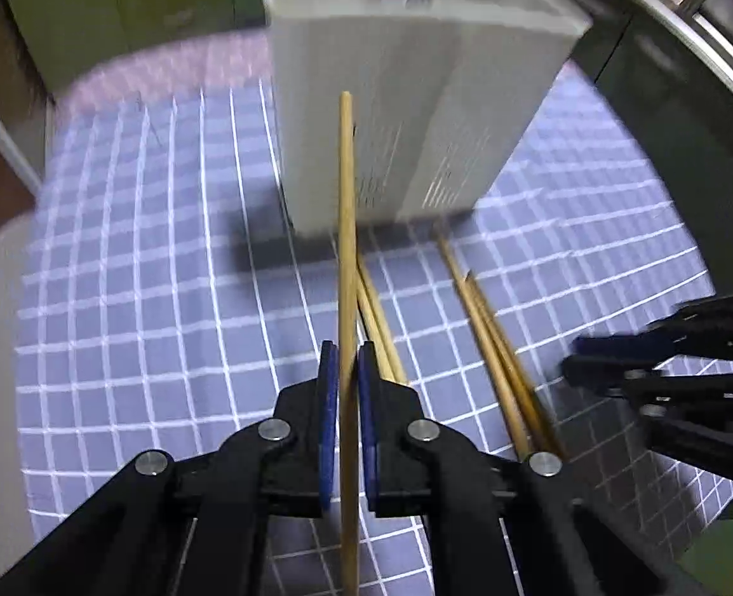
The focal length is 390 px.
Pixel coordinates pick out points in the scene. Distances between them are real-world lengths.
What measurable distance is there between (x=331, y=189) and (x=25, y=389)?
0.241 meters

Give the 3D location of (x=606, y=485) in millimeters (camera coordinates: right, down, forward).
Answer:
(164, 132, 209)

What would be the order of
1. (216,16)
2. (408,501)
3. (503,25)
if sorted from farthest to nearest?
(216,16) > (503,25) > (408,501)

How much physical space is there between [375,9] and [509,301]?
19.8 centimetres

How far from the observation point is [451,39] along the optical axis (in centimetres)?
12.4

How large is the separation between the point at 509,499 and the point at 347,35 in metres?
0.144

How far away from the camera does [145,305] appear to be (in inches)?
8.53

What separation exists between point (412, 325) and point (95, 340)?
20.0 centimetres

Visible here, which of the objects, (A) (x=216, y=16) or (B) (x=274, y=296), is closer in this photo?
(B) (x=274, y=296)

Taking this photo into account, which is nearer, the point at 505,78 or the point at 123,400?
the point at 505,78

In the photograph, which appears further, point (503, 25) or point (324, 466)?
point (503, 25)

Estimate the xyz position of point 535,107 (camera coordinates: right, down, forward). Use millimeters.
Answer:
(92, -98, 176)

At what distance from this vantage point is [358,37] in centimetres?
11.6

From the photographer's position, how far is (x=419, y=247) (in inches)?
10.09

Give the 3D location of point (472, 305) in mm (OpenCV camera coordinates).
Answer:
(68, 5, 243)

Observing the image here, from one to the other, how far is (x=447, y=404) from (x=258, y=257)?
0.146 metres

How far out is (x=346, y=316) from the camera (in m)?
0.130

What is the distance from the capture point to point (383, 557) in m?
0.183

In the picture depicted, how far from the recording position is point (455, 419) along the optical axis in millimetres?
217

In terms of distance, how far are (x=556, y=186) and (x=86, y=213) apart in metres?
0.380

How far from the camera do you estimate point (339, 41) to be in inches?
4.57

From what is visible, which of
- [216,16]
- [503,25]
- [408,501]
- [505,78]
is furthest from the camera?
[216,16]

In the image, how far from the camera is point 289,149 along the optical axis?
17.1 centimetres
